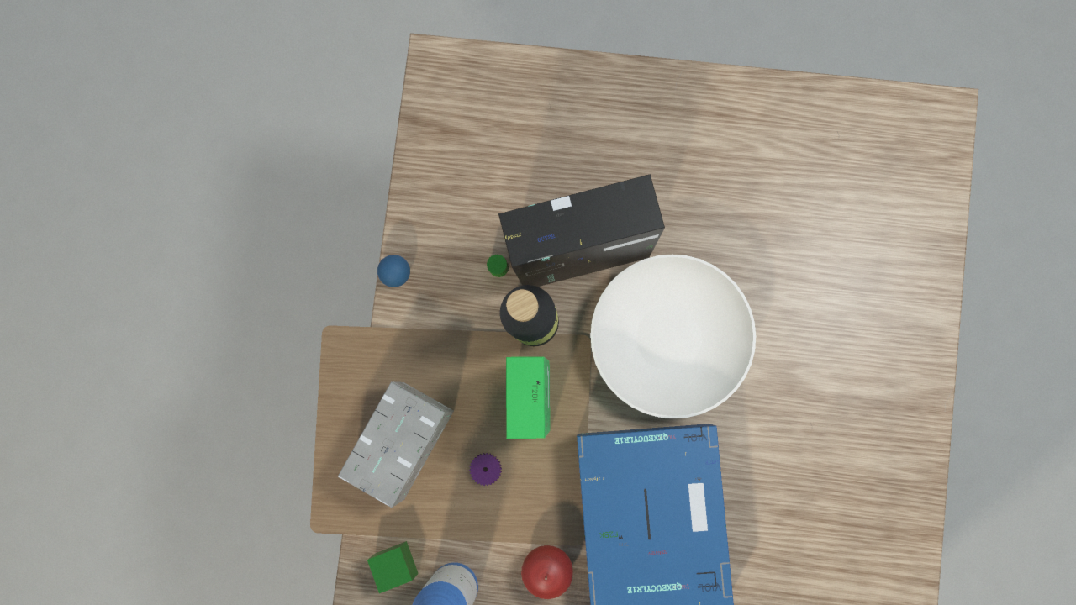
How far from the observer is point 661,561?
1012 mm

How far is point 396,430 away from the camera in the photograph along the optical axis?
102.5cm

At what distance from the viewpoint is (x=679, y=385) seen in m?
1.083

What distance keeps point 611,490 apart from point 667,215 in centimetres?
34.0

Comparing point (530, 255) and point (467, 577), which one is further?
point (467, 577)

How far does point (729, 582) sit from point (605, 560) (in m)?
0.139

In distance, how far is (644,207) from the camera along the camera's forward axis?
898 mm

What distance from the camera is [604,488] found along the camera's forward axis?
3.355 feet

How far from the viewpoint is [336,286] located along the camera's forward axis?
2.071 meters

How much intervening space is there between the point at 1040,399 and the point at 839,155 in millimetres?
1196

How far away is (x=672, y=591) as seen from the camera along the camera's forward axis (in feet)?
3.309

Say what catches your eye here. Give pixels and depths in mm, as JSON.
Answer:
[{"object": "block", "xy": [392, 567], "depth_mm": 1047}, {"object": "cap", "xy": [498, 265], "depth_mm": 1086}]

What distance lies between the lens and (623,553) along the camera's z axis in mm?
1015

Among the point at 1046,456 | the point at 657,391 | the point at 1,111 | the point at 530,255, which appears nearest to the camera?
the point at 530,255

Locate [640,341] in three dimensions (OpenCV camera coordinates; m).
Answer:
(0.125, 0.047, 1.095)

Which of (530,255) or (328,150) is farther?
(328,150)

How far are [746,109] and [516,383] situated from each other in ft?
1.529

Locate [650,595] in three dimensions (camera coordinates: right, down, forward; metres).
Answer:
(0.125, 0.327, 1.009)
